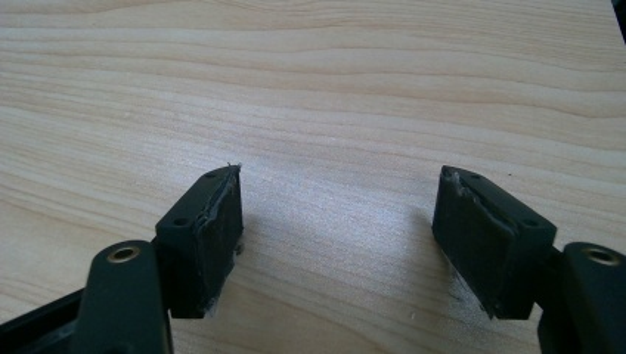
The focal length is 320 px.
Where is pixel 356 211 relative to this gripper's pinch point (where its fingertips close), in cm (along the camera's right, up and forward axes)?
(0.7, -0.6, 0.1)

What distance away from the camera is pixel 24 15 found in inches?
6.21

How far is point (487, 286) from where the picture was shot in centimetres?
7.1

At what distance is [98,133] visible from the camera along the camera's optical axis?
0.414ft

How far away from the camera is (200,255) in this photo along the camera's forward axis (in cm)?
6.6

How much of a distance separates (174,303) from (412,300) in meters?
0.070

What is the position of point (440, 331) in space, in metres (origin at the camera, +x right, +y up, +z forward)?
(0.039, -0.047, 0.096)

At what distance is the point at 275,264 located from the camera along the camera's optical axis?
105mm

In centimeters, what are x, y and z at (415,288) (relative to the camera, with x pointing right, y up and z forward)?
(3.3, -3.6, 10.2)

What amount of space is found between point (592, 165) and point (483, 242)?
8.6 centimetres

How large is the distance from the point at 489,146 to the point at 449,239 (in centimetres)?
5.9

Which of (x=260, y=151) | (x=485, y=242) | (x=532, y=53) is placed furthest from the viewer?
(x=532, y=53)

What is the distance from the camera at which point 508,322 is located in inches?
3.41

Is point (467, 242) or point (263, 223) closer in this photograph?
point (467, 242)

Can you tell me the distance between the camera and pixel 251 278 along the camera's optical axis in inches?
4.06

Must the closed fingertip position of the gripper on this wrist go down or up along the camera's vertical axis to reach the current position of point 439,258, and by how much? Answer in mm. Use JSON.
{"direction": "down", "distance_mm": 20}

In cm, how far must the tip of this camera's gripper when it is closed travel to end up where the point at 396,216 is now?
2.2

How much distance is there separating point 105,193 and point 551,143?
0.170 m

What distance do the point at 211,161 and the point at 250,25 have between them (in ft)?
0.247

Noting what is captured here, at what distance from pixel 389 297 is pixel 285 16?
5.31 inches

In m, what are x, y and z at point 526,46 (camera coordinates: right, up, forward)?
(0.101, 0.061, 0.150)

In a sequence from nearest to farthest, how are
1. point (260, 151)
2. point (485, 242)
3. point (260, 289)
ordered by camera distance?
point (485, 242) < point (260, 289) < point (260, 151)

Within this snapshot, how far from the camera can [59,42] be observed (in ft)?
0.488

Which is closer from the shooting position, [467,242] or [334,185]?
[467,242]

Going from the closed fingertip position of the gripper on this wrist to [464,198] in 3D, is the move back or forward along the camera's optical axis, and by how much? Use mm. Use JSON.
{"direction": "back", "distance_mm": 33}

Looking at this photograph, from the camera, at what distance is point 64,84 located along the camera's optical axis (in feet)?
0.451
